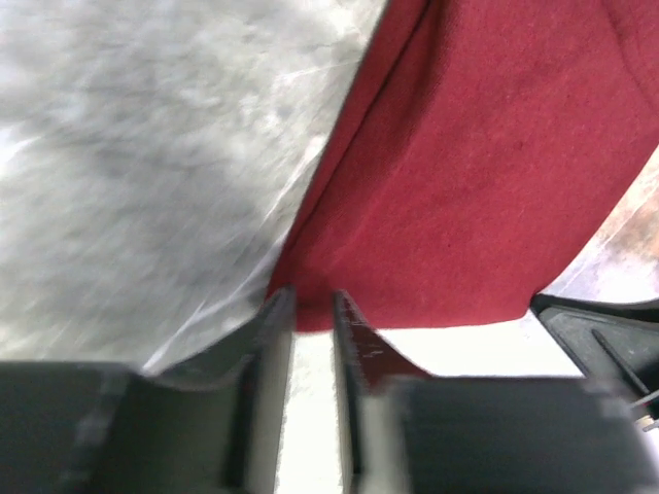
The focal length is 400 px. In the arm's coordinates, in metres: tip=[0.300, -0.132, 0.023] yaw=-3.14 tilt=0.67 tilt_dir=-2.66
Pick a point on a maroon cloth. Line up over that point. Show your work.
Maroon cloth: pixel (497, 126)
Going straight down, the gripper lands at: (298, 283)
Error right in the image ~ 0.100 m
Error up in the image ~ 0.046 m
Image right, in the arm's axes = (cos(yaw), sin(yaw)) = (cos(-3.14), sin(-3.14)) = (-1.000, -0.002)
Image up, in the arm's axes = (-sin(yaw), cos(yaw)) = (0.002, -1.000)
Move = error right * image right + error up * image up = 0.100 * (-1.000, -0.002) + 0.046 * (0.002, -1.000) = (-0.100, -0.046) m
Goal = tip + move = (0.300, -0.132) + (-0.100, -0.046) = (0.200, -0.178) m
Length of the move = sqrt((-0.100)**2 + (-0.046)**2) = 0.110 m
Lined up to begin with (within 0.02 m)? 0.110 >= 0.02, so no
